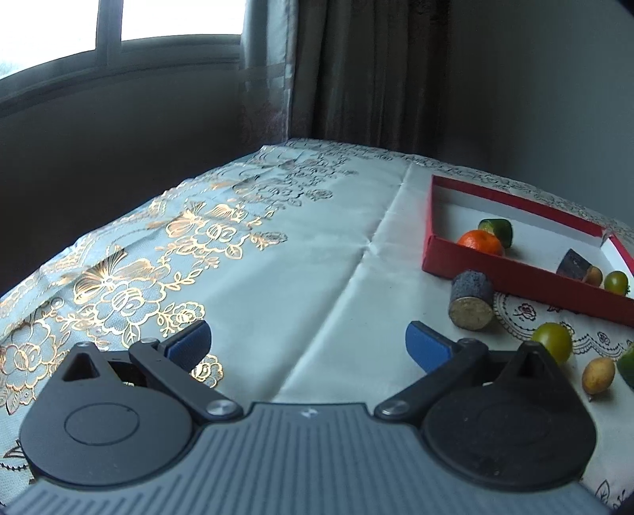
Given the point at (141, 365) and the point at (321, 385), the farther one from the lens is the point at (321, 385).
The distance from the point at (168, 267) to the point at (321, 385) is 158 mm.
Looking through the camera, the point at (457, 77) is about 998 mm away.
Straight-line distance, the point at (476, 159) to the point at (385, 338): 1221 mm.
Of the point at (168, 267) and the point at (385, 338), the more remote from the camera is the point at (168, 267).
